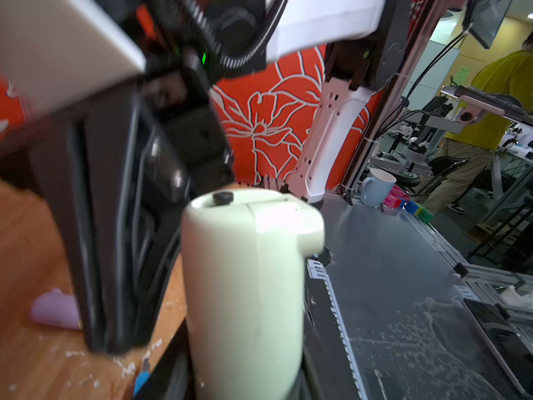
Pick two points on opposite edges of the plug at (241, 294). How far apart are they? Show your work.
Actual size ≈ 3.5 cm
Edges: (185, 294), (303, 294)
Size in pixels = 303 − 185 = 118 px
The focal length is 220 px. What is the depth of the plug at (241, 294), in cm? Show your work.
Depth = focal length × actual size ÷ size in pixels = 220 × 3.5 ÷ 118 = 6.5 cm
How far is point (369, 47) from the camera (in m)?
0.278
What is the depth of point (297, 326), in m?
0.068
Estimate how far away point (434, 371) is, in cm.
36.1
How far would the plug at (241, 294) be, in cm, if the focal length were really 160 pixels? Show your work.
Depth = focal length × actual size ÷ size in pixels = 160 × 3.5 ÷ 118 = 4.7 cm
